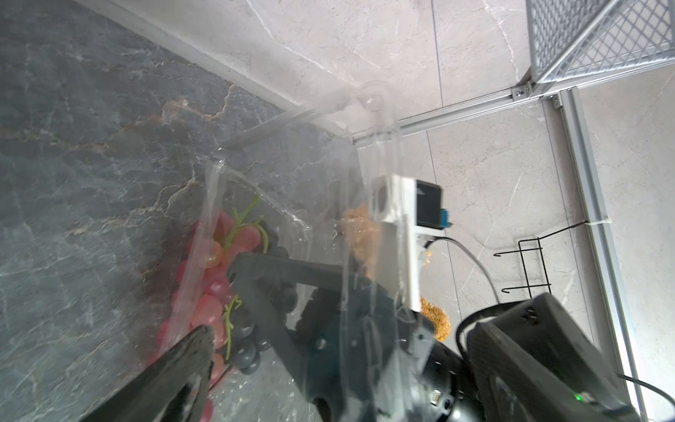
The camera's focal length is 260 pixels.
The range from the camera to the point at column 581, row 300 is fifty-five centimetres.
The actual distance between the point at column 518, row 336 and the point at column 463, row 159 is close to fifty-five centimetres.
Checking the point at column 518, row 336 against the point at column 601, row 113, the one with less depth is the point at column 518, row 336.
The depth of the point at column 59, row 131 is sixteen centimetres.
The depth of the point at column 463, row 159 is sixty-three centimetres.
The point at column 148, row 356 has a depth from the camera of nineteen centimetres.
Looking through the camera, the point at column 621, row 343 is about fifty-one centimetres away.
